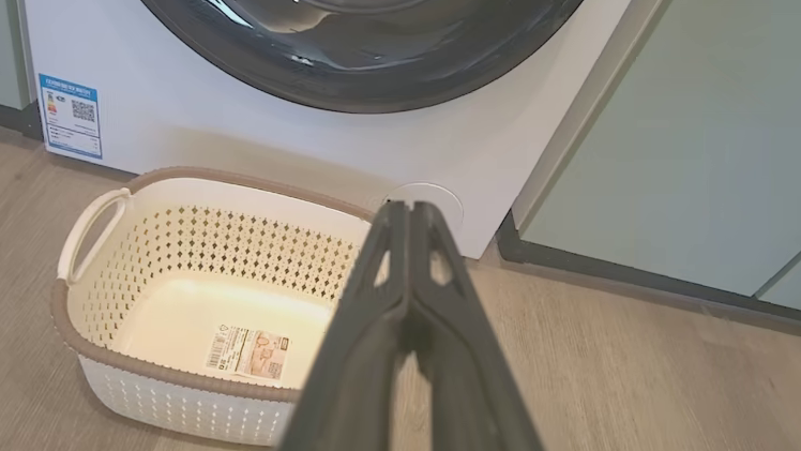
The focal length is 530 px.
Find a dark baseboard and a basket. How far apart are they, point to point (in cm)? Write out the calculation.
Dark baseboard: pixel (2, 115), depth ≈ 66.2 cm
Basket: pixel (197, 295), depth ≈ 60.9 cm
Difference in the image plane ≈ 35.1 cm
Depth difference = 66.2 − 60.9 = 5.3 cm
Straight-line distance = √(difference in the image plane² + depth difference²) = √(35.1² + 5.3²) = 35.5 cm
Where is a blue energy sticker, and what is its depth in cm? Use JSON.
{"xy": [69, 102], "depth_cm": 62.6}
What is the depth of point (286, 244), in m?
0.615
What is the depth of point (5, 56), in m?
0.591
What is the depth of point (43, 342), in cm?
51.8
